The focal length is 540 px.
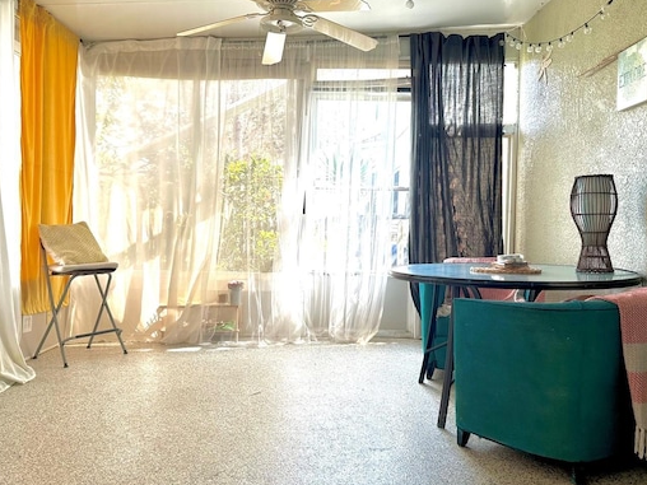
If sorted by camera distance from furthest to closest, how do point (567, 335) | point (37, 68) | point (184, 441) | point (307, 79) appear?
point (307, 79) → point (37, 68) → point (184, 441) → point (567, 335)

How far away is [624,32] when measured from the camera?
8.80ft

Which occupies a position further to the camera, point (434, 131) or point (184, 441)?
point (434, 131)

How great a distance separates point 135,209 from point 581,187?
3070mm

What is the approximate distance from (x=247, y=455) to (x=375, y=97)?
287 cm

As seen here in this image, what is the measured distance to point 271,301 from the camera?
413cm

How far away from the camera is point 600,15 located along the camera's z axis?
2.90 metres

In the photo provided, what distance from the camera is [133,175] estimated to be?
4.13 metres

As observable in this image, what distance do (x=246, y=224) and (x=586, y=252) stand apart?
94.4 inches

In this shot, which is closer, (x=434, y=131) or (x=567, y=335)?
(x=567, y=335)

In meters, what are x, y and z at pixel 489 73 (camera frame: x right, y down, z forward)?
(1.22, -1.25, 4.05)

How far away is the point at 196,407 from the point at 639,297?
1.95m

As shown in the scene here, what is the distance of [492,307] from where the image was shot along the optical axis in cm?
199

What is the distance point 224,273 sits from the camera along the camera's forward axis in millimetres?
4151

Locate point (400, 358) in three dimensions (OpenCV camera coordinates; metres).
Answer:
(0.51, 0.77, 3.63)

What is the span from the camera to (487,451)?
215 cm

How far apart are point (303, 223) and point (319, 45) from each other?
4.50 feet

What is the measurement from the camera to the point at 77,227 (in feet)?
12.1

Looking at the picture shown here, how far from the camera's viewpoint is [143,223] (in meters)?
4.13

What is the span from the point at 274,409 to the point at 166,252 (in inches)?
75.5

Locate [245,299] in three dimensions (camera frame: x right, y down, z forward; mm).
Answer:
(-606, 441, 4155)

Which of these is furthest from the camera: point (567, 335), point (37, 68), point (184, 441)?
point (37, 68)

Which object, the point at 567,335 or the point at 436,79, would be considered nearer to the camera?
the point at 567,335
